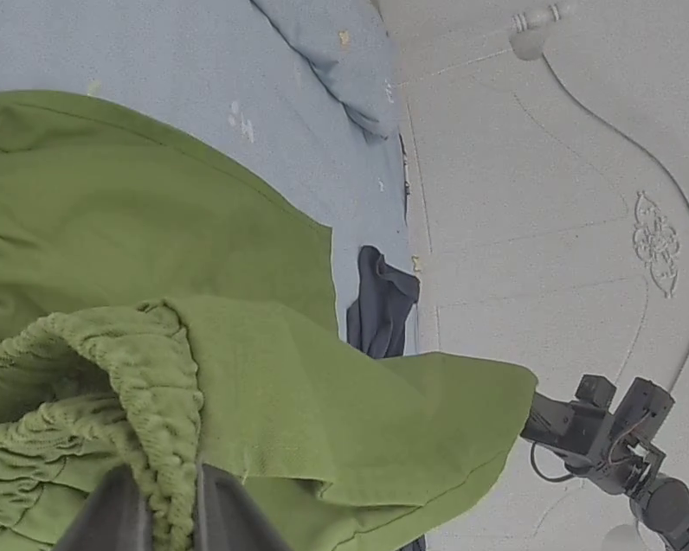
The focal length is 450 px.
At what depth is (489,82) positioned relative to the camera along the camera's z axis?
1222 mm

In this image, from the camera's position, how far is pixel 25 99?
186 mm

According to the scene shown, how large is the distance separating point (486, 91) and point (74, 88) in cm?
119.5

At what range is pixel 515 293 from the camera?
1042mm

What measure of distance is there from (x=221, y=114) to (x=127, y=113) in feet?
0.500

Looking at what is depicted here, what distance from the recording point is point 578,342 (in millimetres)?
960

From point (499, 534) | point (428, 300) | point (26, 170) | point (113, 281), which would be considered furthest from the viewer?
point (428, 300)

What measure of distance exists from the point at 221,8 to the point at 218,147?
19.3 centimetres

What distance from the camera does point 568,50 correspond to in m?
1.161

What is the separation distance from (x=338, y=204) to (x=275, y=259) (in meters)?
0.262

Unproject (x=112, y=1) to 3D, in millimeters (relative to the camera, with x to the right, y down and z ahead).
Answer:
(-166, -218, 279)

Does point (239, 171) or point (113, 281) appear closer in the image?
point (113, 281)

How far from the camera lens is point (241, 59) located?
0.468 metres

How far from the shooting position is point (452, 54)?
129.5cm

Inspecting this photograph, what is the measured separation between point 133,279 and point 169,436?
188 millimetres

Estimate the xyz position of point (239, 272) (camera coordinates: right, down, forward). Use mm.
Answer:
(-85, -2, 365)

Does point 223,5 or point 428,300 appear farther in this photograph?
point 428,300

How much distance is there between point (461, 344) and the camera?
1052 millimetres

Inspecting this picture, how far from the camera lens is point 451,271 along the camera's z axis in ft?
3.650

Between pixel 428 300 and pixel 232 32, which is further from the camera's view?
pixel 428 300

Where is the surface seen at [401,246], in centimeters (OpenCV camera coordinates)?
(12.5, -6.3, 102.5)

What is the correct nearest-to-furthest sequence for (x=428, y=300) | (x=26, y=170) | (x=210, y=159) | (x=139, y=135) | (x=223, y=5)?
(x=26, y=170) → (x=139, y=135) → (x=210, y=159) → (x=223, y=5) → (x=428, y=300)

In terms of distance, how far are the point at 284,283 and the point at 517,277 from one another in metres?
0.748
